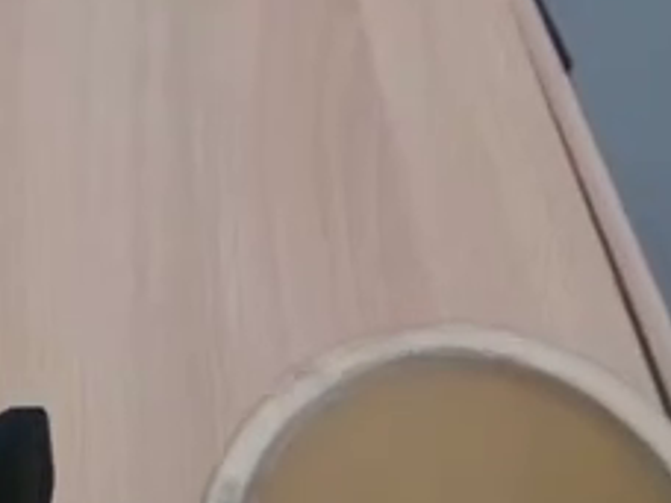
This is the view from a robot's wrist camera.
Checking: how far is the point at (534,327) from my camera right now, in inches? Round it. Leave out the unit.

10

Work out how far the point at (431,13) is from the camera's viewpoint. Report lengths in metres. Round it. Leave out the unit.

0.31

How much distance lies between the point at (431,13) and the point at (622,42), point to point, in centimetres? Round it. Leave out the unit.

145

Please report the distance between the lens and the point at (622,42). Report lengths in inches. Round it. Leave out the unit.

65

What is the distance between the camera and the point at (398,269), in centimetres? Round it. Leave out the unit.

25

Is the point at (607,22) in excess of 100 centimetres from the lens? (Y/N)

Y

